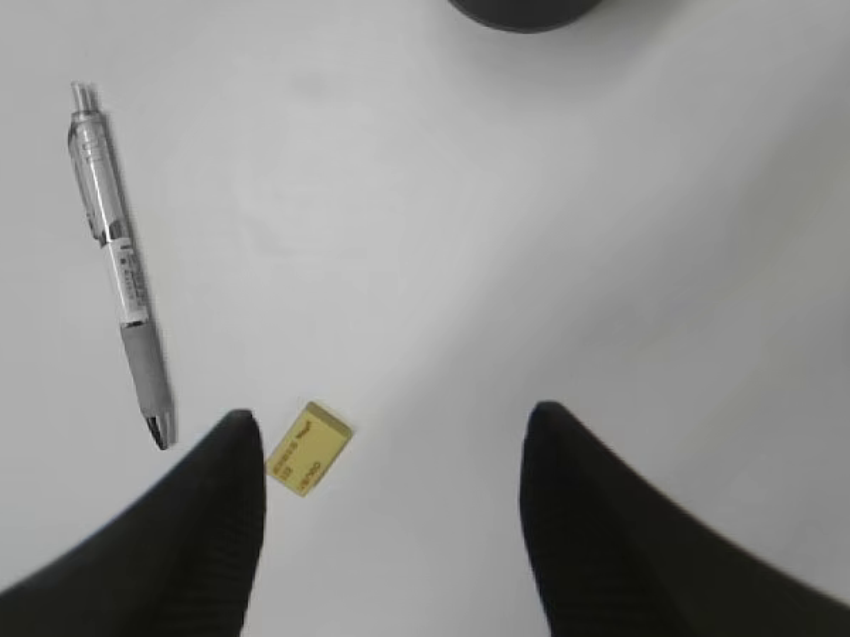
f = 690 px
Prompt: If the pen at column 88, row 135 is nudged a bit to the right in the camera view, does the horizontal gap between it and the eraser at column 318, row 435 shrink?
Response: Yes

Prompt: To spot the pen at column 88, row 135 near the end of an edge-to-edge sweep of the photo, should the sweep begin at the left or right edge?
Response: Right

